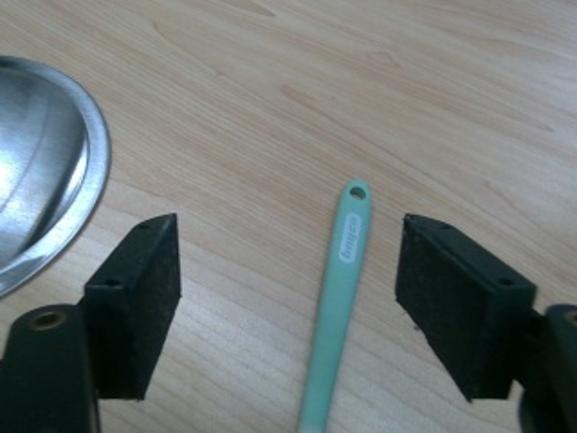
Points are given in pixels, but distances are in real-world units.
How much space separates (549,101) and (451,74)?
0.191 feet

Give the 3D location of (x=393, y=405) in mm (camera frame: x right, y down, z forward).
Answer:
(39, 71, 150)

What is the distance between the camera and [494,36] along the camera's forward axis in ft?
0.875

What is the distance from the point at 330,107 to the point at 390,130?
0.034m

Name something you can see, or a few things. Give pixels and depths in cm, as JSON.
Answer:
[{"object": "mint-green utensil handle", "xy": [339, 278], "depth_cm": 16.5}]

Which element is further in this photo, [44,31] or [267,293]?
[44,31]

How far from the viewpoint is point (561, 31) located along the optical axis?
278 millimetres

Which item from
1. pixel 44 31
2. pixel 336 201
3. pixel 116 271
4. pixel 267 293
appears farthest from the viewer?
pixel 44 31

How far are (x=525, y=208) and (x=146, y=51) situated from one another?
0.718 feet

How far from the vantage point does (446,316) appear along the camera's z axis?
83 millimetres

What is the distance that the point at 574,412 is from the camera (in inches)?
2.13

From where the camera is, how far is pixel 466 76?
24.4cm

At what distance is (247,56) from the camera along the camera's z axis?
0.227 m

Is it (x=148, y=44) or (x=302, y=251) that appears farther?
(x=148, y=44)

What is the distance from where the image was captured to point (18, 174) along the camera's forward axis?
0.169 meters

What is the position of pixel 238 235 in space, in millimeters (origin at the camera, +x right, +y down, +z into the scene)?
(-22, 8, 174)

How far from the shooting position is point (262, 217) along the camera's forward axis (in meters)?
0.180

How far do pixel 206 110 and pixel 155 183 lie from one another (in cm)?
5.0
